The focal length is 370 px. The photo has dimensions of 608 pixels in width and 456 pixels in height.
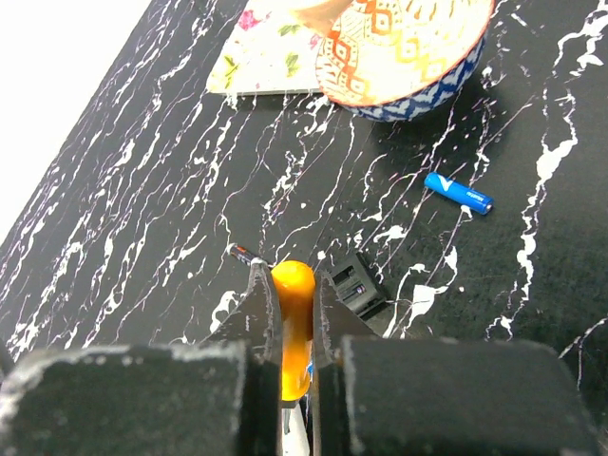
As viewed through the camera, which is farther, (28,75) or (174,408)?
(28,75)

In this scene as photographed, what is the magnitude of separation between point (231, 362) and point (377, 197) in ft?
0.779

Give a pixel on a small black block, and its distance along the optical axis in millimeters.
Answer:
[360, 283], 238 millimeters

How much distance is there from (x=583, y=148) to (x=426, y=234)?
9.7cm

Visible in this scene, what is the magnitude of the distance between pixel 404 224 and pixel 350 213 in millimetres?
43

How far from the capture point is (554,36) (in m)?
0.240

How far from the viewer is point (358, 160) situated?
286mm

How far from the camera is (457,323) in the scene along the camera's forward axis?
0.675 feet

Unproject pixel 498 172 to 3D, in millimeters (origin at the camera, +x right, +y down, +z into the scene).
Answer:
(116, -36, 226)

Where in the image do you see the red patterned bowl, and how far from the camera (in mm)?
(408, 47), 283 mm

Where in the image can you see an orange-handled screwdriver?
(294, 332)

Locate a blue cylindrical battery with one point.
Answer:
[458,192]

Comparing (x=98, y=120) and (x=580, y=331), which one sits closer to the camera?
(x=580, y=331)

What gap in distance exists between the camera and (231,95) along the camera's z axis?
416 mm

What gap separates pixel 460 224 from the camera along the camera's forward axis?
22.6 cm

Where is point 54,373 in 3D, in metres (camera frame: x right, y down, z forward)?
(-0.025, 0.014, 0.036)

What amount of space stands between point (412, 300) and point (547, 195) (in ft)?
0.314

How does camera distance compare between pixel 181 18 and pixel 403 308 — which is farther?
pixel 181 18

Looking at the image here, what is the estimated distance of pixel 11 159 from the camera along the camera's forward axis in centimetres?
61.4

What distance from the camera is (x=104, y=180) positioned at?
502 mm

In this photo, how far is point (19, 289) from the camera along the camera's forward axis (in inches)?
20.26
